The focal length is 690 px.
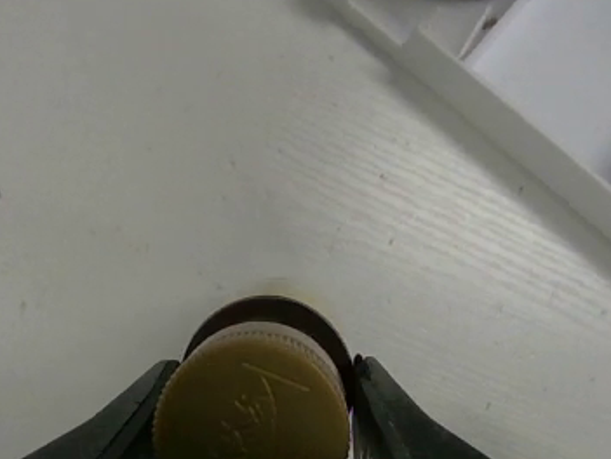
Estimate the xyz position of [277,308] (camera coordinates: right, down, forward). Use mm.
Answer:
(-6, 18, 157)

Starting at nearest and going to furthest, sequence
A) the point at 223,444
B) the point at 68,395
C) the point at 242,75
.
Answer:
the point at 223,444 → the point at 68,395 → the point at 242,75

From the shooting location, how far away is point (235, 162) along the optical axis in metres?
0.296

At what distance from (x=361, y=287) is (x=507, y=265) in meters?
0.063

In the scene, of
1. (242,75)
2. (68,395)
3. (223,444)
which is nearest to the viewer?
(223,444)

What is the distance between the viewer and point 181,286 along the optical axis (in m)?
0.288

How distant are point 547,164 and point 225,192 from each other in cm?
13.3

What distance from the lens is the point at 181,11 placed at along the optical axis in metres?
0.304

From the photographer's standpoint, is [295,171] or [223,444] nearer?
[223,444]

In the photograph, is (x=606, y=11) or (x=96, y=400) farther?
(x=606, y=11)

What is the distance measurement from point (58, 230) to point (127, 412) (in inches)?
7.86

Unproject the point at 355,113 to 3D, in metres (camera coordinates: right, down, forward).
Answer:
(0.022, -0.049, 0.301)

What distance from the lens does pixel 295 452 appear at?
0.318ft

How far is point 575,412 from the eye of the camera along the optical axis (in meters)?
0.287

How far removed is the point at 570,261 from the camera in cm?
29.6

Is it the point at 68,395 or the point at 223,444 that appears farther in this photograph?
the point at 68,395

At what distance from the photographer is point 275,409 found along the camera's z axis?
0.319 feet

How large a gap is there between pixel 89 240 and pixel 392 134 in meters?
0.137

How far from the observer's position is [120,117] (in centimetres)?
29.7

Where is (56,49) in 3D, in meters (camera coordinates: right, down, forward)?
(-0.107, -0.077, 0.300)

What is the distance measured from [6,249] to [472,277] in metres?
0.198

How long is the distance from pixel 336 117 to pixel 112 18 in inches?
4.17

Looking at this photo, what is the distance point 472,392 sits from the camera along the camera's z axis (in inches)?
11.30
